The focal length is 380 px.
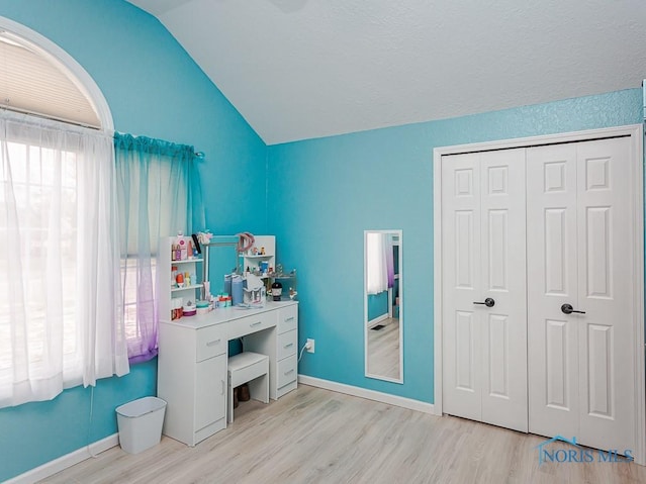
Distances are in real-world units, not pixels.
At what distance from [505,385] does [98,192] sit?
10.3 ft

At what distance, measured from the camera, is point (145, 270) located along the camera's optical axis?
8.89ft

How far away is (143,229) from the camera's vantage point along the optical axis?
8.84 feet

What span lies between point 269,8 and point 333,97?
83 centimetres

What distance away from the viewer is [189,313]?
2.88m

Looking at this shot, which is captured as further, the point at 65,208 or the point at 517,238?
the point at 517,238

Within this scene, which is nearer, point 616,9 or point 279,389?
point 616,9

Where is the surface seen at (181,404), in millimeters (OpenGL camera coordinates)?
(-985, -1133, -2628)

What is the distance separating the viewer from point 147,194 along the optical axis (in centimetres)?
273

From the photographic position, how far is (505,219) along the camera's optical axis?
111 inches

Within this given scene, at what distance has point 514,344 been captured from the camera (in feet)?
9.14

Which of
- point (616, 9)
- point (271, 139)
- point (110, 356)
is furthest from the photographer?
point (271, 139)

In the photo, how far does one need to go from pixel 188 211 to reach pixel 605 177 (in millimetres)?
2995

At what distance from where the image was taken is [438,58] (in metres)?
2.61

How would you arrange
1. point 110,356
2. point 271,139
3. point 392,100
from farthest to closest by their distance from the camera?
point 271,139
point 392,100
point 110,356

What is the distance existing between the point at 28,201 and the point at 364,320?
102 inches

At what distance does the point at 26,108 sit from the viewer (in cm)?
215

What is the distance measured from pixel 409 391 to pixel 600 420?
4.24 ft

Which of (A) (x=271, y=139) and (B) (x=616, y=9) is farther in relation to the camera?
(A) (x=271, y=139)

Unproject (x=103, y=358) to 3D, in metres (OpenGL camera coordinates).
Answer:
(-1.41, -0.75, -2.43)

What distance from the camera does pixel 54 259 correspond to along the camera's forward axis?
2217 mm

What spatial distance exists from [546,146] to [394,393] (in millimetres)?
2273

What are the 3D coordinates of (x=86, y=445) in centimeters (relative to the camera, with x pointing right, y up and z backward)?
(-151, -130, -241)
